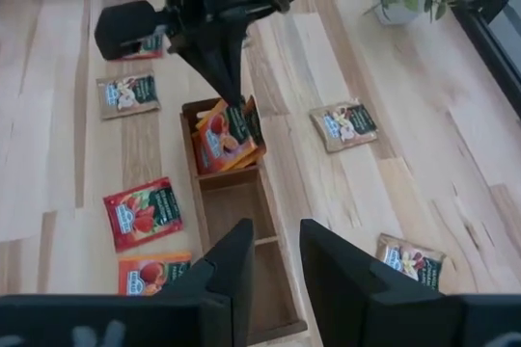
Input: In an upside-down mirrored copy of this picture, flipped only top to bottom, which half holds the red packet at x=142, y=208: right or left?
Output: Left
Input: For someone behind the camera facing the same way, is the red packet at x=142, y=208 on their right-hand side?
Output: No
